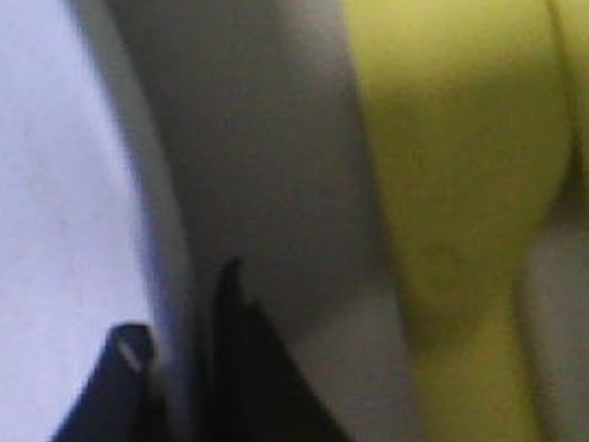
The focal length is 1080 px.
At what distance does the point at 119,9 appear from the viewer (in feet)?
0.436

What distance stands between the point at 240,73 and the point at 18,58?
2.7 centimetres

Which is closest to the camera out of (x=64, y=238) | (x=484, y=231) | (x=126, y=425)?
(x=126, y=425)

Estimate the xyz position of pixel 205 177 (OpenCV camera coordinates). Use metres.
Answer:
(-0.011, -0.005, 0.132)

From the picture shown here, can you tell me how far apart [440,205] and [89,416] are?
1.64 inches

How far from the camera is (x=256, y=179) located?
128mm

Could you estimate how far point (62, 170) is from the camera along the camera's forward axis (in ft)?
0.427

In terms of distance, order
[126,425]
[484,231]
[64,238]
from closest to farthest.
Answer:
1. [126,425]
2. [484,231]
3. [64,238]

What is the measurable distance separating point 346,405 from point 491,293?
0.083ft

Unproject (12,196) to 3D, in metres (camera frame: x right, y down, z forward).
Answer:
(-0.036, -0.003, 0.135)

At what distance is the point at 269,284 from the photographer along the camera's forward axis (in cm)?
13.0

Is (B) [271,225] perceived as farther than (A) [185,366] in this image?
Yes

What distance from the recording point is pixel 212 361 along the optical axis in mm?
112

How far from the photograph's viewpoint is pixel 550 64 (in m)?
0.104

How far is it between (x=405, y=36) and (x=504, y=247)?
0.91 inches

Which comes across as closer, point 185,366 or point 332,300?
point 185,366

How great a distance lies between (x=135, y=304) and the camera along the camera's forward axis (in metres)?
0.129

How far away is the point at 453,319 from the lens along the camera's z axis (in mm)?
114

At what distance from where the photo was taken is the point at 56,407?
0.140m

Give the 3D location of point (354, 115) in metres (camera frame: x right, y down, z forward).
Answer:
(0.007, -0.012, 0.120)

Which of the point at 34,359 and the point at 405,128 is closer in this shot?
the point at 405,128

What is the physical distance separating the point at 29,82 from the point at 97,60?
10 mm
